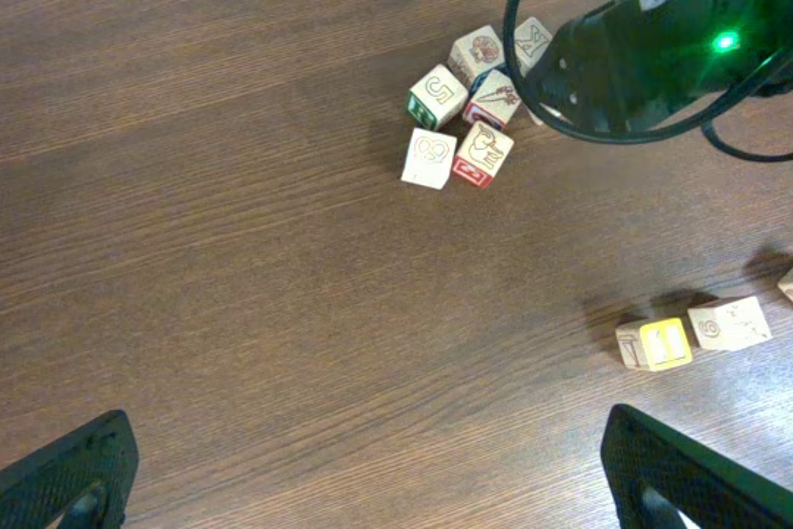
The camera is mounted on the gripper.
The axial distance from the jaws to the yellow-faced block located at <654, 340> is 18.6 cm.
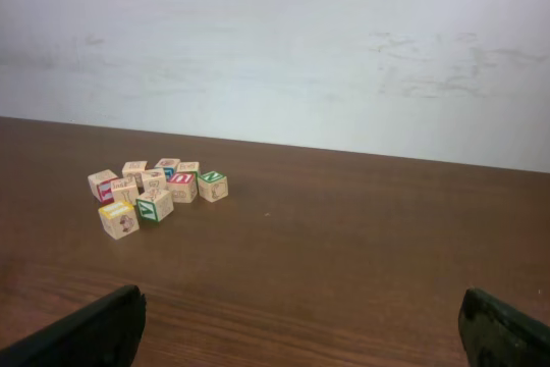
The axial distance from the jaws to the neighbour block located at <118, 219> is 25.4 cm.
